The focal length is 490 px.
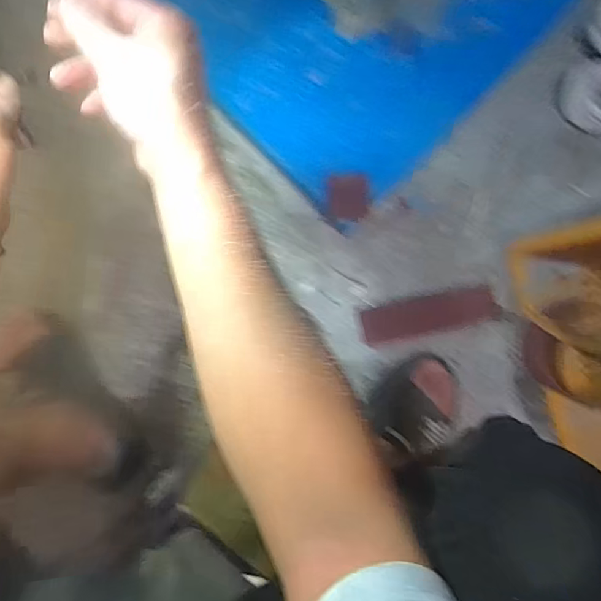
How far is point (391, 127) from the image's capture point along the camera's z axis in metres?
0.714

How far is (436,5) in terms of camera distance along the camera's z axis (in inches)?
26.96

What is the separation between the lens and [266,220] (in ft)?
2.420

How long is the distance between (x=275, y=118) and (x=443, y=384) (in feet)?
1.491

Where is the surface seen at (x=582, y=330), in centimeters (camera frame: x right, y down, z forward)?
(41.8, 4.5, 72.4)

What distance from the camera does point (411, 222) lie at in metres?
0.741

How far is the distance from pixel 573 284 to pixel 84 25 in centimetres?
68.4

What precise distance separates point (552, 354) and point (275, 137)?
507 millimetres

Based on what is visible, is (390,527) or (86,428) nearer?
(390,527)

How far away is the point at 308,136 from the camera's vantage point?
715 millimetres

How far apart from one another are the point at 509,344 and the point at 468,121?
1.102 feet

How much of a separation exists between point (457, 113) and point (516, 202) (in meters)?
0.159

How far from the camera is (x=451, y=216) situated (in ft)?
2.443

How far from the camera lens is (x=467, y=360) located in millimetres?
738

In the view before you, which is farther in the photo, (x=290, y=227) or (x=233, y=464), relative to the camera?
(x=290, y=227)

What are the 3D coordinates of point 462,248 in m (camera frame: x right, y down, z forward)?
(0.251, -0.080, 0.757)

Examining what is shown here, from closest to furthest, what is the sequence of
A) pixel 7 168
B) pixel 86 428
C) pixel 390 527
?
pixel 390 527
pixel 7 168
pixel 86 428

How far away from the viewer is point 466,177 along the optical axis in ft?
2.407

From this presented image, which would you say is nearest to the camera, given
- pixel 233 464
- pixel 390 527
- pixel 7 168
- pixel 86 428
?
pixel 390 527

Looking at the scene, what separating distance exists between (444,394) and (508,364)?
0.115 meters

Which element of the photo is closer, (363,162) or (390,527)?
(390,527)

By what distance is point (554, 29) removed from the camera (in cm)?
71.4

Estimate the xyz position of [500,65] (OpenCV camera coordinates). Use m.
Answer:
(0.289, -0.340, 0.707)
